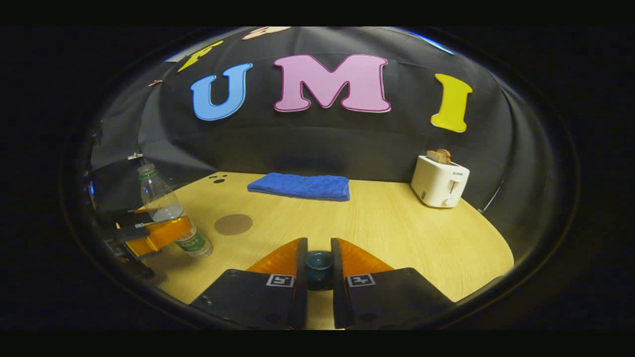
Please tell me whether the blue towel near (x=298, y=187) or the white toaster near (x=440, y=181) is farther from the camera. The blue towel
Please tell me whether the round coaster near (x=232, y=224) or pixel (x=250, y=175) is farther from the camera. Pixel (x=250, y=175)
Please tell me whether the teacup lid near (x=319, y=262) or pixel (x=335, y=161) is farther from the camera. Pixel (x=335, y=161)
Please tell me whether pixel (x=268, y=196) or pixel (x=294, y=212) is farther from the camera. Pixel (x=268, y=196)
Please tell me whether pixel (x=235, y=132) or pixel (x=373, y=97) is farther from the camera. Pixel (x=235, y=132)
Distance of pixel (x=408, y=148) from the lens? 543 millimeters
